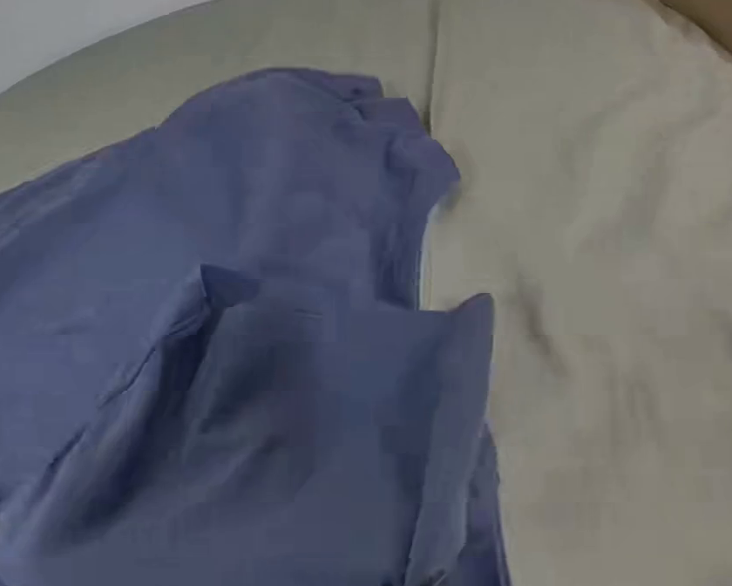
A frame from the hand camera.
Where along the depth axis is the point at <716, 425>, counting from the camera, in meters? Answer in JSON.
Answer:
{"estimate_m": 0.181}
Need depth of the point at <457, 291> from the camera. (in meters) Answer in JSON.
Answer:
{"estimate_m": 0.246}
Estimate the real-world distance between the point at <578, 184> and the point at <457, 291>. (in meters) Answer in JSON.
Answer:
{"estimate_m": 0.117}
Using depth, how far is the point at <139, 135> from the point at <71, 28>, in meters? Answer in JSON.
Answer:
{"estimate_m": 0.556}
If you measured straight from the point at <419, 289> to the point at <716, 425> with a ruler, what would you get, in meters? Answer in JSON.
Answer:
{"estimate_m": 0.158}
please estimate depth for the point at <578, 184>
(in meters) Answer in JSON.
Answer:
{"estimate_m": 0.288}
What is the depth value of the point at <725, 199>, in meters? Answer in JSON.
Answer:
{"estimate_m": 0.270}
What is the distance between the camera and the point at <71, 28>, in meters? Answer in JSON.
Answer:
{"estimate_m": 0.688}
